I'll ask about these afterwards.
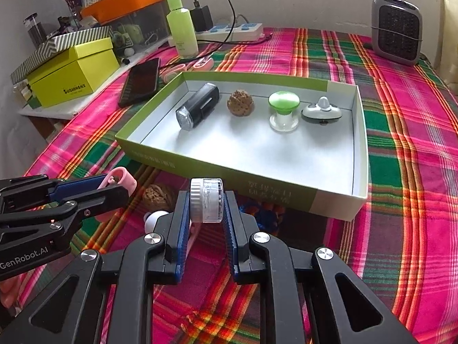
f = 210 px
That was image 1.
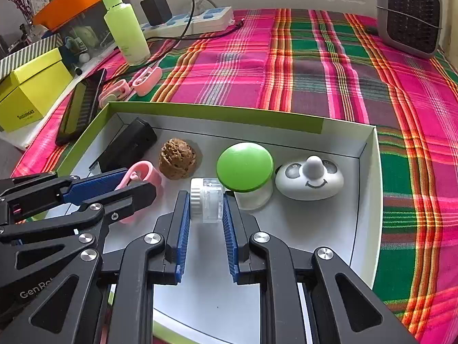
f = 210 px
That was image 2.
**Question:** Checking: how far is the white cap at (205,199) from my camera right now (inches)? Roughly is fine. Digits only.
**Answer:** 4

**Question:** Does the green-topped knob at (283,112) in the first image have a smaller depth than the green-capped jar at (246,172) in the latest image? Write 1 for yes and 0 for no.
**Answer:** 0

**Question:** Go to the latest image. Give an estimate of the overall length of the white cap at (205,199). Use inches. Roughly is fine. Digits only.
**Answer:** 1

